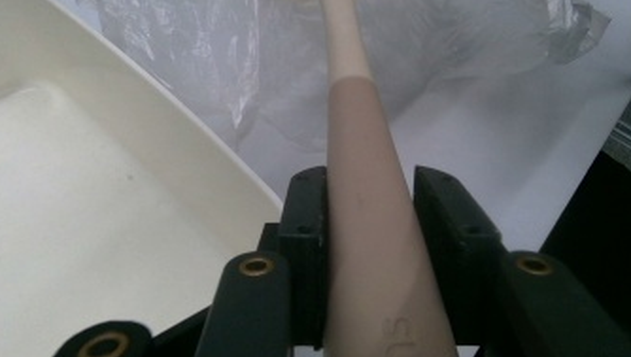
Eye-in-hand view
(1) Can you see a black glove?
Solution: No
(2) Where in the image can you see the matte handle? Write "skip" for anything that's not in the picture.
Solution: [373, 235]
